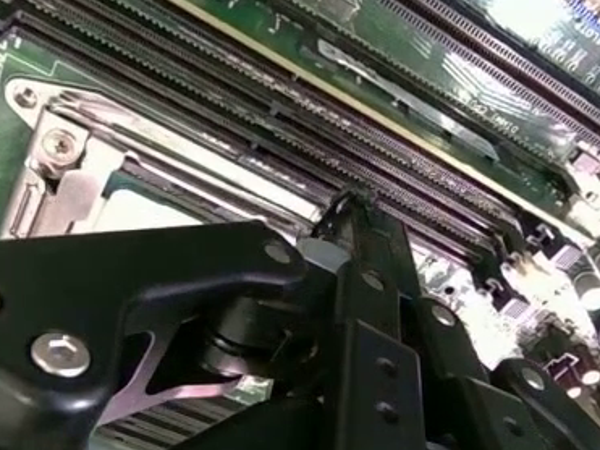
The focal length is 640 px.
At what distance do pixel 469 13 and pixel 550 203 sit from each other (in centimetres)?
4.6

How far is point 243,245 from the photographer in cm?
11.3

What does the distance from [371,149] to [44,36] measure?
0.081 m

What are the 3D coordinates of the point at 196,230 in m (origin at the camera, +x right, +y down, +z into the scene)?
(-0.018, 0.001, 0.111)

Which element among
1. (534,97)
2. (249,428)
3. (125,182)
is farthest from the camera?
(125,182)

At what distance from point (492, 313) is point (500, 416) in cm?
10.9

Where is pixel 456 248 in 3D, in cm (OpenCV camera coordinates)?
(4.4, 0.7, 17.7)

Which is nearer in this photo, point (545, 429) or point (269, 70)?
point (545, 429)

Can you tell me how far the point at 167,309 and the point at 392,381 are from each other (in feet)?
0.114

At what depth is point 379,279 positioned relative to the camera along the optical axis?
12.4cm

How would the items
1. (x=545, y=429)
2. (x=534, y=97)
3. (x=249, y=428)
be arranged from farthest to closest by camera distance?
(x=534, y=97)
(x=545, y=429)
(x=249, y=428)

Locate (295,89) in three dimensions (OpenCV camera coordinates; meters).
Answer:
(-0.001, -0.032, 0.156)

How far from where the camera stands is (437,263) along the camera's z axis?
0.612 feet

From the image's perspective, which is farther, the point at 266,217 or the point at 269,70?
the point at 266,217

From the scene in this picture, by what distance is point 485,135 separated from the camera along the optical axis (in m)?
0.154

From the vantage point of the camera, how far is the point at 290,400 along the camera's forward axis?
8.8cm

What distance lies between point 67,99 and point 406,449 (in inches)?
4.81

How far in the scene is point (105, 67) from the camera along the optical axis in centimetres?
15.4

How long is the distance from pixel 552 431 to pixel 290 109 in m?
0.094

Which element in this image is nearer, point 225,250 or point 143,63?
point 225,250

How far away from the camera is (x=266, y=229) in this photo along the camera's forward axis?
0.399 feet

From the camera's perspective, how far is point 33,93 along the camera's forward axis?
16.1 cm

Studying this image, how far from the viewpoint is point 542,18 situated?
14.8 cm
